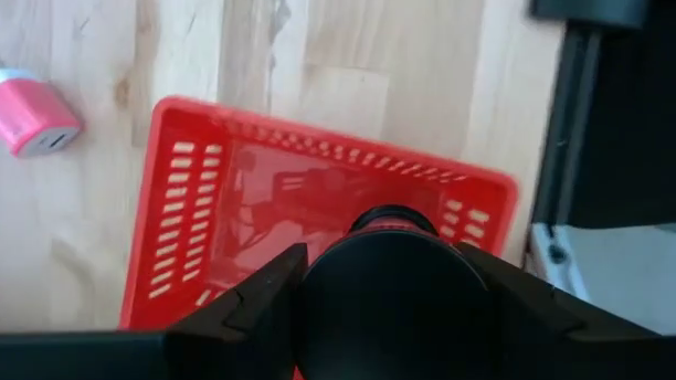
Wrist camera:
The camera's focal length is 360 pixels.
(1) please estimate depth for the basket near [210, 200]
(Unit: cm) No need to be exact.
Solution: 19 cm
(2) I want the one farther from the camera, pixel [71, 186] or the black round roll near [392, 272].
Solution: pixel [71, 186]
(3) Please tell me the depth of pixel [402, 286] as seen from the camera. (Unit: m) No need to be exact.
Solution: 0.07 m
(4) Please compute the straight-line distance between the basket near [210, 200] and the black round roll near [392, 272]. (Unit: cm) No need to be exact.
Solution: 14 cm
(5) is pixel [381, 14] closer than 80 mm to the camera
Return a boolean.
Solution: false
